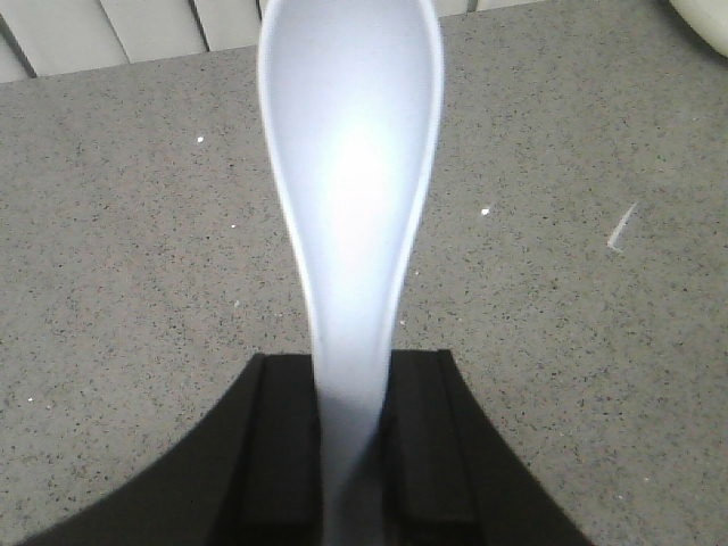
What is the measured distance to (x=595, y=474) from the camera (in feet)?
1.208

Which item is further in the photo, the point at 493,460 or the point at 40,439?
the point at 40,439

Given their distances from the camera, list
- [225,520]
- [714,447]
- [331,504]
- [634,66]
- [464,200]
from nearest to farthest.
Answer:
[225,520] → [331,504] → [714,447] → [464,200] → [634,66]

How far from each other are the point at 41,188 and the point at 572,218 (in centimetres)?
46.5

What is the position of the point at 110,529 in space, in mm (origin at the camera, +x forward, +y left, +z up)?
(62, 26, -31)

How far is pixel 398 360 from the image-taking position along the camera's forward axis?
107 mm

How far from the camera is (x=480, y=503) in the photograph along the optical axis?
0.071 metres

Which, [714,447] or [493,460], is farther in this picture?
[714,447]

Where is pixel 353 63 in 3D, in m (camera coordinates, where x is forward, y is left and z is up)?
(0.101, -0.001, 0.034)

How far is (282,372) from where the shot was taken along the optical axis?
10.6 centimetres

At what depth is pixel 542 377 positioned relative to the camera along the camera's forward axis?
1.323 ft

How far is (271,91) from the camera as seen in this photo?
10.1 cm

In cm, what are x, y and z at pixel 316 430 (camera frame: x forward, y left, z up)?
(9.2, 0.5, -3.0)

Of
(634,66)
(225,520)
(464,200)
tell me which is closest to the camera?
(225,520)

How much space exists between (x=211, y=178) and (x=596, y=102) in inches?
14.63

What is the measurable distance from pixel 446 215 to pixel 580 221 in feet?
0.363

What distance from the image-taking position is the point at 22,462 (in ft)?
1.262

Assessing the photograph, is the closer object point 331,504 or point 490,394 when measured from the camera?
point 331,504

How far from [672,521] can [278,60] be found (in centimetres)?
38.8

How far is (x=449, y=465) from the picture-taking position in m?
0.082

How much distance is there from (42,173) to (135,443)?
0.275 m

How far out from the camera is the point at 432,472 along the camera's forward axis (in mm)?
80

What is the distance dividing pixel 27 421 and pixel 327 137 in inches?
15.59
